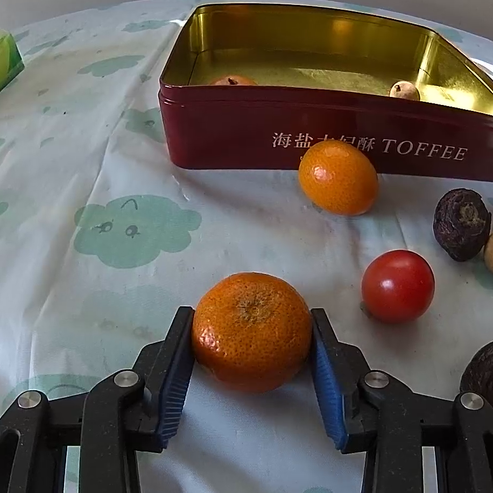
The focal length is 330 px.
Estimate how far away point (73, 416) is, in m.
0.07
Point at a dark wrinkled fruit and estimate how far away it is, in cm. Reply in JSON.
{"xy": [462, 218], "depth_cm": 14.0}
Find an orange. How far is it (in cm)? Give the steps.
Position in the image: (252, 321)
Opposite edges: (193, 320), (310, 342)
Apparent span = sqrt((310 - 193)^2 + (342 - 320)^2) = 119 px
True span ≈ 3.8 cm
Depth = focal length * true span / apparent span = 330 * 3.8 / 119 = 10.5 cm
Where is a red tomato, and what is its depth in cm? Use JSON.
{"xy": [399, 279], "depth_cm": 11.2}
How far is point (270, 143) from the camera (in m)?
0.17
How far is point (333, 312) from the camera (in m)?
0.13
